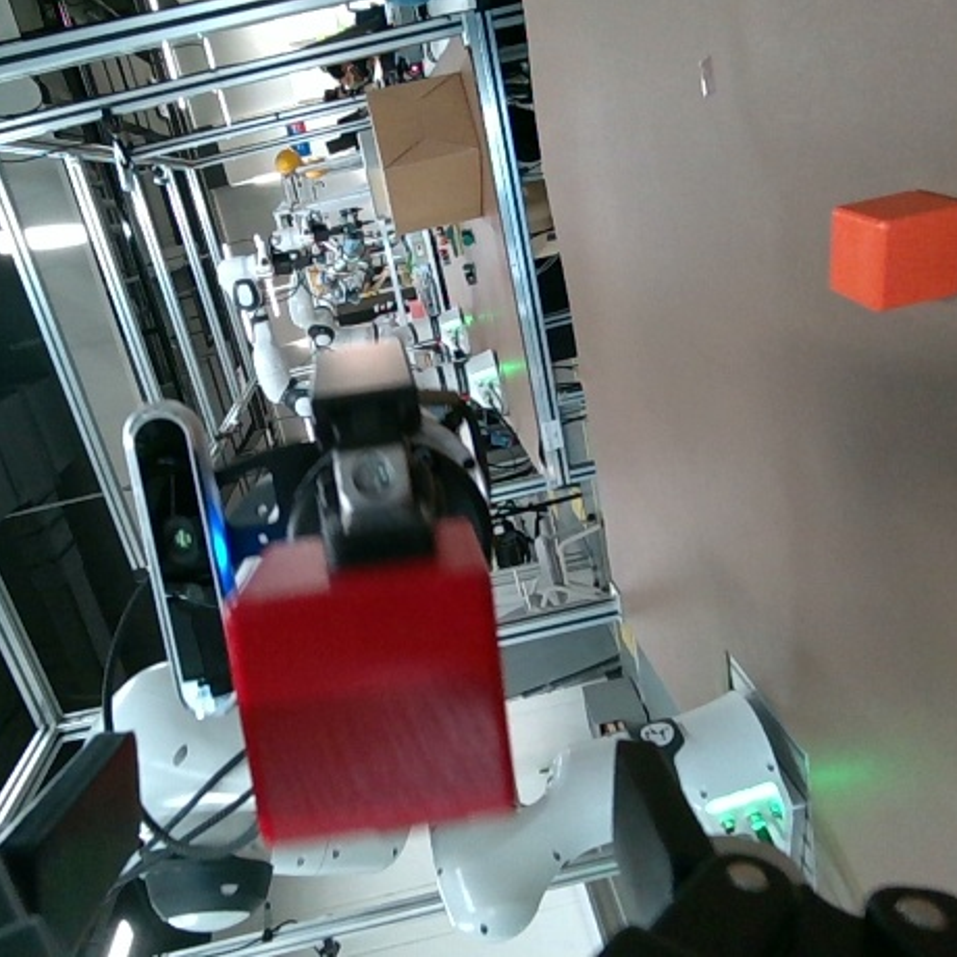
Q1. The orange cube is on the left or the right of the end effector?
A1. right

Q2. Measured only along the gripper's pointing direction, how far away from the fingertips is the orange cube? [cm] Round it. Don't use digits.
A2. twenty-six centimetres

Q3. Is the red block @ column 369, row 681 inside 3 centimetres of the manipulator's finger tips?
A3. yep

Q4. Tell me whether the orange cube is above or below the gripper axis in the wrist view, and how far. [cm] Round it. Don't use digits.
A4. up: fourteen centimetres

